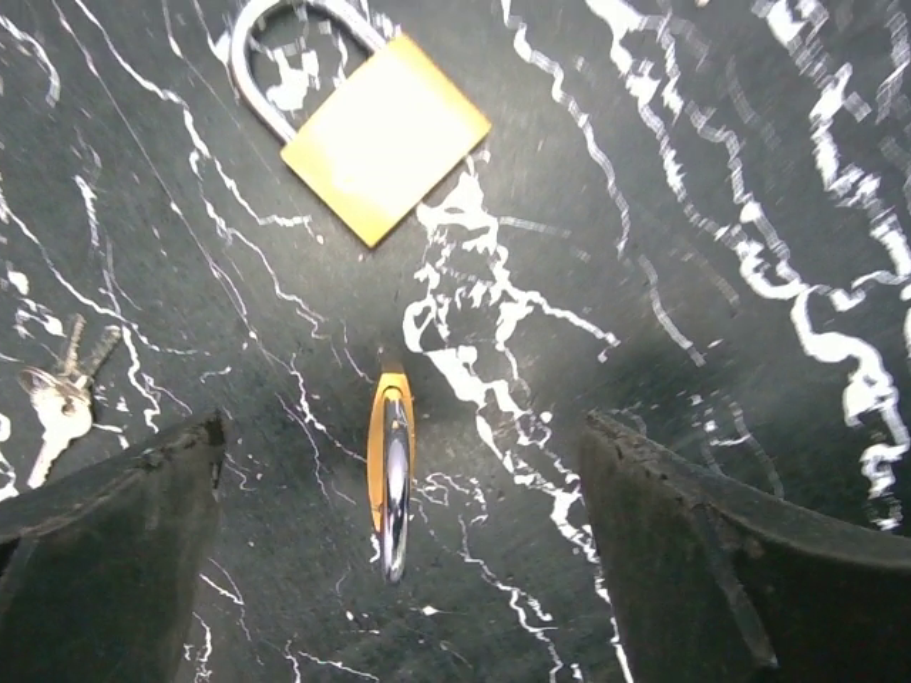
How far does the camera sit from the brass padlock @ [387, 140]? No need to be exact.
~23 centimetres

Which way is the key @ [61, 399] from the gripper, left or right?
Left

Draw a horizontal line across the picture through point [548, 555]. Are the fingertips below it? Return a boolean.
False

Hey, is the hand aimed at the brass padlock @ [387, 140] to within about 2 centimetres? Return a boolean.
True

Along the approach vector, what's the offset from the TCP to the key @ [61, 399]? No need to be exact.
~6 centimetres

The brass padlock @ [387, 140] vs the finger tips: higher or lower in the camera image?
Higher

